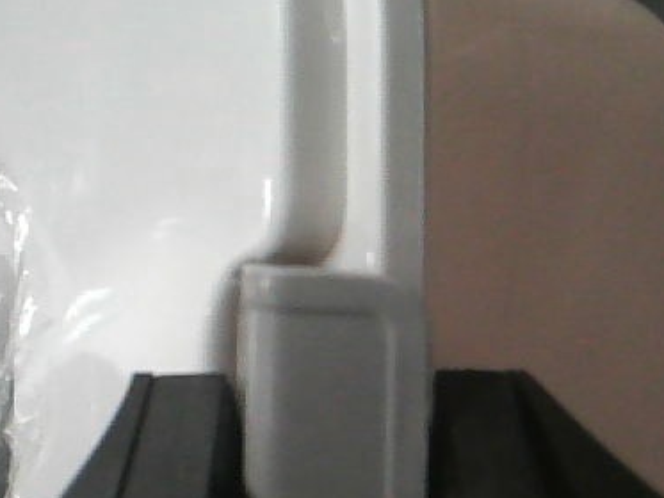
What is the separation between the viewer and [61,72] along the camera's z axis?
0.516 ft

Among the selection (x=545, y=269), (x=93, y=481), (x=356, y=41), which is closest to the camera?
(x=93, y=481)

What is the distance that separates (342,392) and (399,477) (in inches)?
0.41

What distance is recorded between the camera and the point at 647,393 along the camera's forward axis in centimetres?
19.1

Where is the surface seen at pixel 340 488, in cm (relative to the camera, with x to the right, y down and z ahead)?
(0.1, 2.5, 9.4)

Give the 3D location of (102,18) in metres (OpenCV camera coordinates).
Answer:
(-0.039, -0.039, 0.148)

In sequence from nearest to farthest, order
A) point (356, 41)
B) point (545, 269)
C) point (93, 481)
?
point (93, 481)
point (356, 41)
point (545, 269)

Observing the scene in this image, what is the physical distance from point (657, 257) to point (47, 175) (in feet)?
0.400

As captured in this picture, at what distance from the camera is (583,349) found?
0.555ft

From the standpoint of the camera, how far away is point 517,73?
0.470 feet

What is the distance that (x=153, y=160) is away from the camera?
0.448 ft

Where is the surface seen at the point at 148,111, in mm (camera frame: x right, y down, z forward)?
(-29, -22, 138)

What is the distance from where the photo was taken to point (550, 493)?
0.083 m

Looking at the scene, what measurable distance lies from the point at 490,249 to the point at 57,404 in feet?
0.264

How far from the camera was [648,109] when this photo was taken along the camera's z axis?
7.12 inches

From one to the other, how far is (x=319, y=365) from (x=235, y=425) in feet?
0.036

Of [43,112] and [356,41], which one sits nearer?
[356,41]

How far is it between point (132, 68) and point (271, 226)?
4.4 cm

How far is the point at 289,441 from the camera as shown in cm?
9.5

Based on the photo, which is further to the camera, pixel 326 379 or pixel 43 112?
pixel 43 112

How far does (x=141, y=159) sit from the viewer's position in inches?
5.47

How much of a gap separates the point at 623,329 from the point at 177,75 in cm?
10.2

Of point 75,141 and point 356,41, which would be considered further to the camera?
point 75,141
